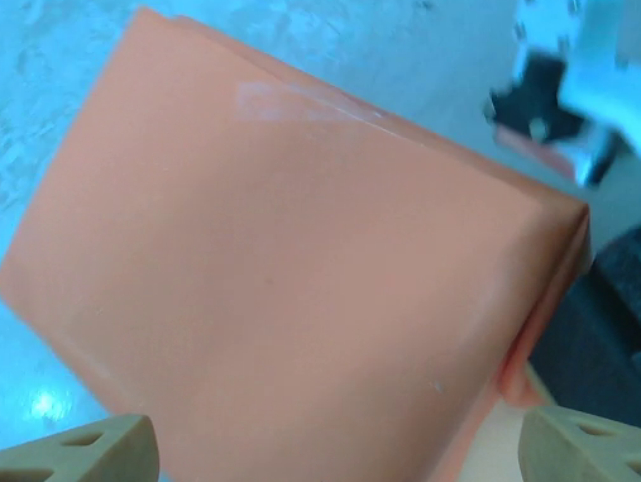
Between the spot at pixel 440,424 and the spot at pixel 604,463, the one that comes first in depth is the spot at pixel 604,463.
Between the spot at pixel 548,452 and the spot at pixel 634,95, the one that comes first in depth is the spot at pixel 548,452.
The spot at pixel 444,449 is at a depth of 141 millimeters.
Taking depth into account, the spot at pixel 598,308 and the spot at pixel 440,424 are 56 millimeters apart.
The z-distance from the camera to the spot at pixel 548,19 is 125 millimeters.
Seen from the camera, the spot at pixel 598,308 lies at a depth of 136 millimeters.
